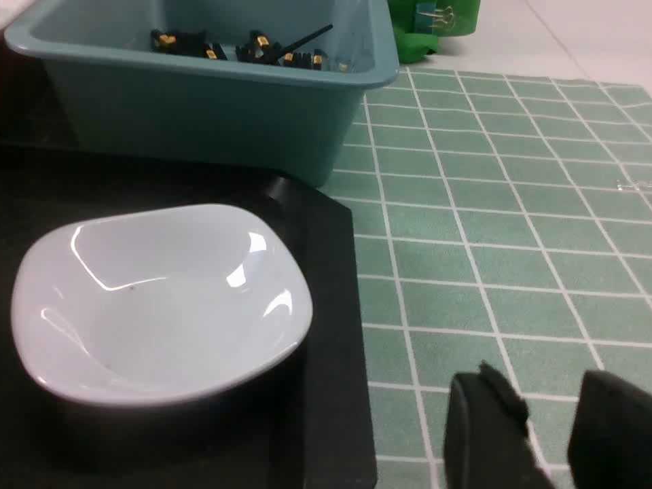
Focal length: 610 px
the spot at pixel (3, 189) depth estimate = 38.2 cm.
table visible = Yes.
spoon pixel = Not in view.
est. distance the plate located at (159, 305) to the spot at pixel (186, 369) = 4.5 cm.
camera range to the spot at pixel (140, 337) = 29.3 cm.
